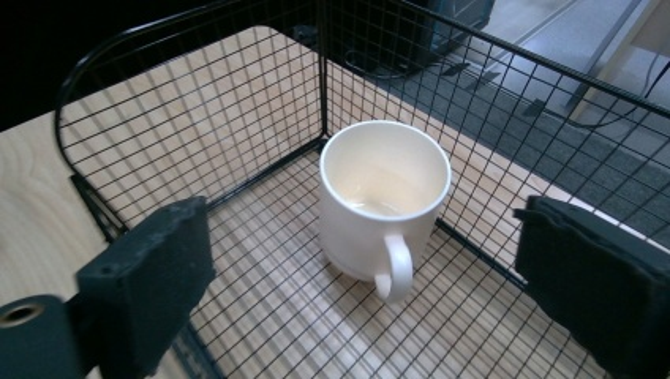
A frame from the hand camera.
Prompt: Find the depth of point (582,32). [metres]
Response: ~1.683 metres

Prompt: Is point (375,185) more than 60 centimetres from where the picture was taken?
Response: no

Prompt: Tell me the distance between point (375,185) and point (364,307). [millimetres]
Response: ~92 millimetres

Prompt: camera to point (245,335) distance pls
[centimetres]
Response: ~24.1 centimetres

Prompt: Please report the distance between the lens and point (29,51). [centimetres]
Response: ~75.7 centimetres

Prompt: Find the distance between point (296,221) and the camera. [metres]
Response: ~0.300 metres

